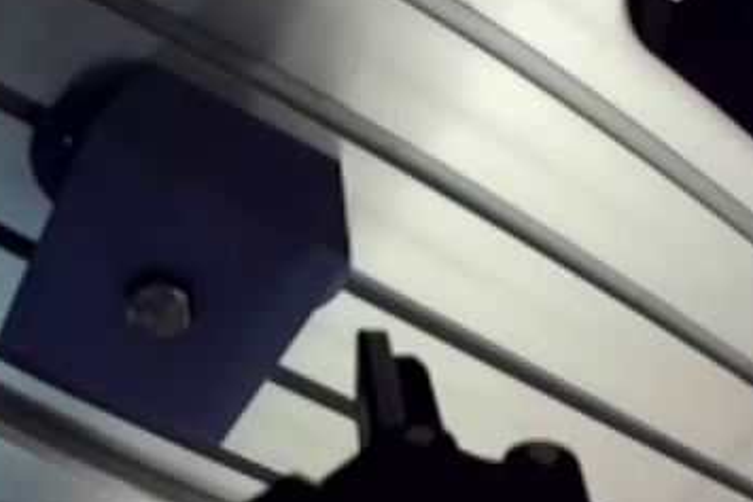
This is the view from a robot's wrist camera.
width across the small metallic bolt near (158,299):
17 mm
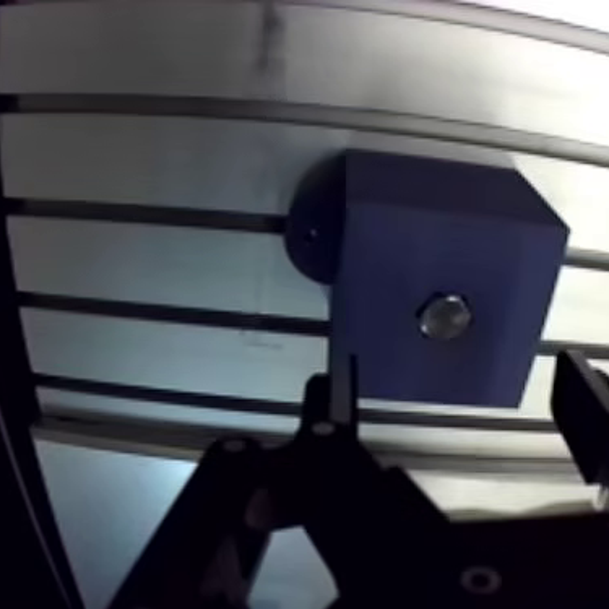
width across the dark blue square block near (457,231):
74 mm
